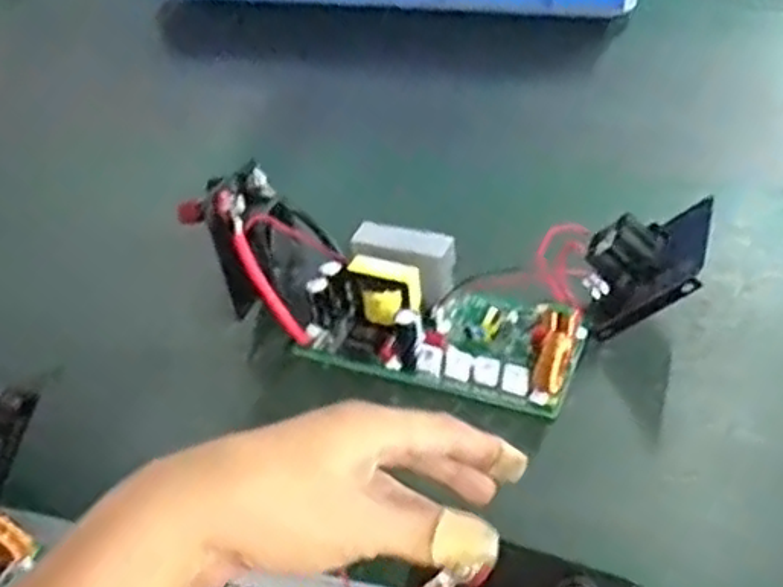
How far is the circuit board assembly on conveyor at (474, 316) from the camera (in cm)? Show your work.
Edges: (178, 219), (705, 261)
Real size ≈ 35.9 cm
Apparent size = sqrt((705 - 178)^2 + (261 - 219)^2) = 529 px
Focal length ≈ 870 px
Depth = focal length * real size / apparent size = 870 * 35.9 / 529 = 59.0 cm
